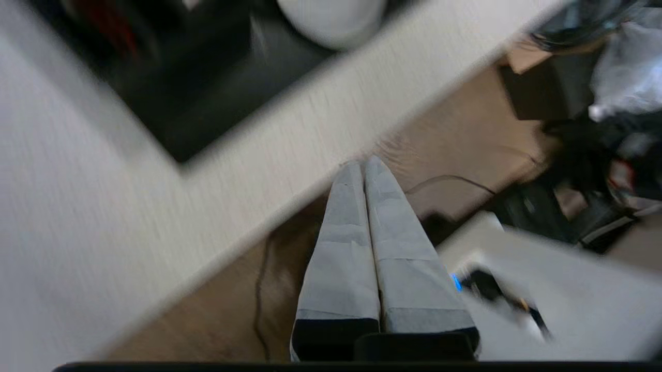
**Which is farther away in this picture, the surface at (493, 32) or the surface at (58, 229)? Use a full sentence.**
Ranking the surface at (493, 32) and the surface at (58, 229) by depth, the farther comes out as the surface at (493, 32).

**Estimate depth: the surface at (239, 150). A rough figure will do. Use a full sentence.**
The distance between the lens and the surface at (239, 150) is 32 cm.

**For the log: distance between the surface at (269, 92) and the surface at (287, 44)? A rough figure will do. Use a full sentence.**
Measured point to point, the surface at (269, 92) and the surface at (287, 44) are 5 cm apart.

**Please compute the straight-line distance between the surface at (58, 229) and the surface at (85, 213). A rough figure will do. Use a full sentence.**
The surface at (58, 229) and the surface at (85, 213) sit about 2 cm from each other.

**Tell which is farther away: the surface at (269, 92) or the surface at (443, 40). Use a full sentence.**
Checking the surface at (269, 92) against the surface at (443, 40), the farther from the camera turns out to be the surface at (443, 40).

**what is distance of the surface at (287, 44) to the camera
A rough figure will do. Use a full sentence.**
Measured from the camera, the surface at (287, 44) is 31 cm away.

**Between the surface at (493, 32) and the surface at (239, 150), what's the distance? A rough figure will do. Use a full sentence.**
distance from the surface at (493, 32) to the surface at (239, 150) is roughly 33 cm

